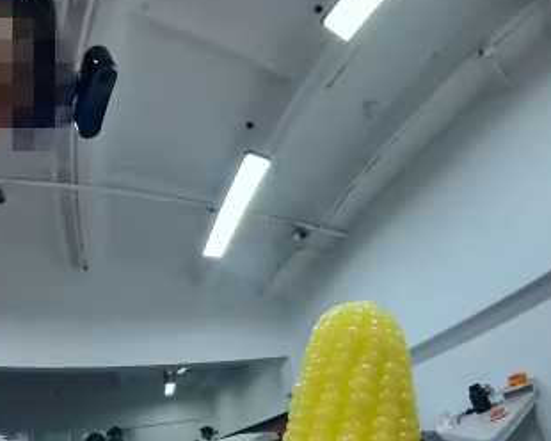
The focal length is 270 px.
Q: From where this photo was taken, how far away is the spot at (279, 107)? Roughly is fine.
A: 8 ft.
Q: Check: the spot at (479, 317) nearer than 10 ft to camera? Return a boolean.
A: True
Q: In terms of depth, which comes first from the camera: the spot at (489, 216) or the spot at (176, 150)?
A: The spot at (489, 216).
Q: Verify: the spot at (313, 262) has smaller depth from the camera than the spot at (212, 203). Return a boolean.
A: False
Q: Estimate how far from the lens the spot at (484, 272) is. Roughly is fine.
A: 5 ft.
